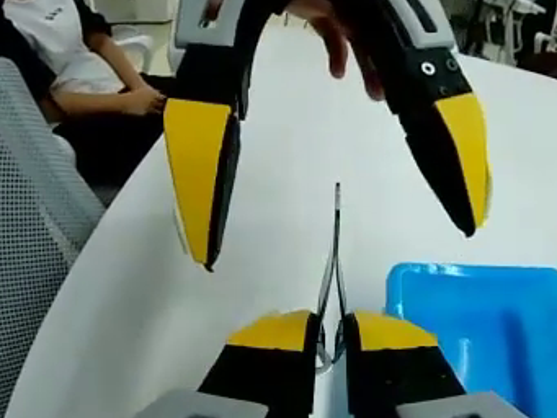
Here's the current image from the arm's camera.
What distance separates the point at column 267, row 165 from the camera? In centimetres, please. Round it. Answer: 32 centimetres
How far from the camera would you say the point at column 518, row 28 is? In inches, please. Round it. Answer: 63 inches
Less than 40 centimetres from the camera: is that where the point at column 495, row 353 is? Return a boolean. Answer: true
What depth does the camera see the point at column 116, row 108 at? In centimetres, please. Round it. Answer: 69 centimetres
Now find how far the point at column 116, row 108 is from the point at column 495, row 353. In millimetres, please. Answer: 783 millimetres
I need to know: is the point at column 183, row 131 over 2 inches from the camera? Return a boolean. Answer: true
